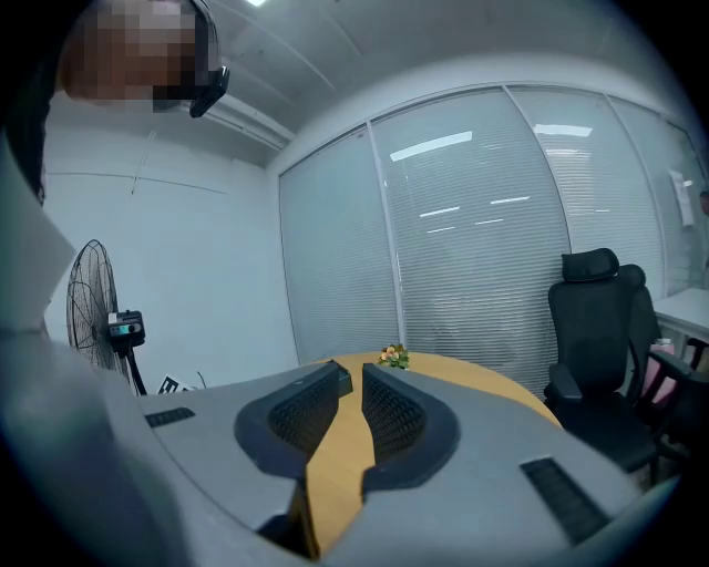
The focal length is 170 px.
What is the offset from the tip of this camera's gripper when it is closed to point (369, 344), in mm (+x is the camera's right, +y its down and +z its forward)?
(140, 422, 1109)

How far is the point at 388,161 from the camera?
104.5 centimetres

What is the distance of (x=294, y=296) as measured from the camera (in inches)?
63.36

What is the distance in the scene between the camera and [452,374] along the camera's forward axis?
0.528m

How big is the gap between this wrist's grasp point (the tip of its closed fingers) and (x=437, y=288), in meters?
1.001

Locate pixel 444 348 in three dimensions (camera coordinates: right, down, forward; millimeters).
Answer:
(589, 420, 942)

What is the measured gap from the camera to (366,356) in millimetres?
866

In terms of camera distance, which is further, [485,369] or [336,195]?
[336,195]

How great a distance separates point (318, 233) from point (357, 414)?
1.318 meters

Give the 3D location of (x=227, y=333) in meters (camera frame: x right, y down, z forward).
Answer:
(-1.122, 0.468, 1.278)

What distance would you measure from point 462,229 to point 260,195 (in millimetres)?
2101

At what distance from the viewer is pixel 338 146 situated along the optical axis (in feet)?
4.109

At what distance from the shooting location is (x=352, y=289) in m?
1.263

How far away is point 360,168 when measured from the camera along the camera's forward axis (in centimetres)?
116.4

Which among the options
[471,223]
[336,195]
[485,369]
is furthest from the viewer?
[336,195]

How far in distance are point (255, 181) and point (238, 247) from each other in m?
0.912

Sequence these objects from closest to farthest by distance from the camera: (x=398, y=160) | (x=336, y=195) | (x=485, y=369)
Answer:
(x=485, y=369) → (x=398, y=160) → (x=336, y=195)

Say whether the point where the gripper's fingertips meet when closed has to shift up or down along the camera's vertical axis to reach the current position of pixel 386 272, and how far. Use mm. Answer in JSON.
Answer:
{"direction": "up", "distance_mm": 116}

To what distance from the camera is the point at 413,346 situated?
41.10 inches

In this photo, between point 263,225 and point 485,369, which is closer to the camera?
point 485,369

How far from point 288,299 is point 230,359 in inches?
31.54

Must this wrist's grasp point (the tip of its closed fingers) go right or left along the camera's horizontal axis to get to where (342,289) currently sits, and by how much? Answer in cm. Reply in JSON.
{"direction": "left", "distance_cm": 6.3}

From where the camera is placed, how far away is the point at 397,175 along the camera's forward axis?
102.7 cm

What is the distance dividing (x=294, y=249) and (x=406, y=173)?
3.861 ft

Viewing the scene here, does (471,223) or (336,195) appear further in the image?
(336,195)

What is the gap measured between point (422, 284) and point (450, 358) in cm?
47.9

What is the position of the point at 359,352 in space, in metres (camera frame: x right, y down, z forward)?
(0.060, 0.556, 1.259)
